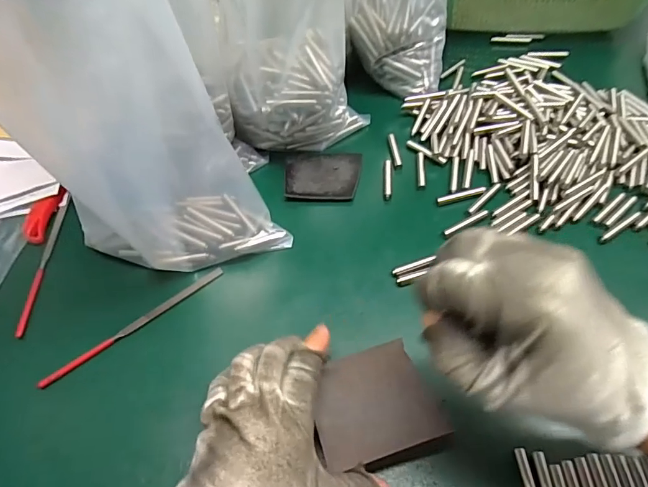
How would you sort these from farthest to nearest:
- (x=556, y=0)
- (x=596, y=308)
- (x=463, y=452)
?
(x=556, y=0) > (x=463, y=452) > (x=596, y=308)

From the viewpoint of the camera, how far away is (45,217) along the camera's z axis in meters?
0.431

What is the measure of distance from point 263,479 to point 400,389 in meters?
0.103

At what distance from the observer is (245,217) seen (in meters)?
0.393

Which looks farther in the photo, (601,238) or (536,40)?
(536,40)

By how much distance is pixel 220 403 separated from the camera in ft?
0.916

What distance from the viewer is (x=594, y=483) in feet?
0.872

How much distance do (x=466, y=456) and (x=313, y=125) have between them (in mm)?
315

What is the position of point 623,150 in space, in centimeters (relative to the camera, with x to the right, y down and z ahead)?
(29.6, -9.2, 43.6)

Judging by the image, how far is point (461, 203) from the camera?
1.358 feet

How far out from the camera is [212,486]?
9.27 inches

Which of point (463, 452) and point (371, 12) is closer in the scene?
point (463, 452)

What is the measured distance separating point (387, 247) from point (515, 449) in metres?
0.181

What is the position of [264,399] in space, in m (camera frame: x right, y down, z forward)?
(-0.036, 0.094, 0.268)

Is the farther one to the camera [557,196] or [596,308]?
[557,196]

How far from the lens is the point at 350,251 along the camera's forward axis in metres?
0.392

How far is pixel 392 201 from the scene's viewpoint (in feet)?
1.397

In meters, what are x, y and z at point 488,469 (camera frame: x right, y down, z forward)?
(0.104, 0.143, 0.279)

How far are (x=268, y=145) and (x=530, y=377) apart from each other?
35.9 cm

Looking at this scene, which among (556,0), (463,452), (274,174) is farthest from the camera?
(556,0)

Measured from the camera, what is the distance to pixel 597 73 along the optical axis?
629mm

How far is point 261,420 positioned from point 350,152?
0.298m

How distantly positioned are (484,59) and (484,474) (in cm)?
53.0
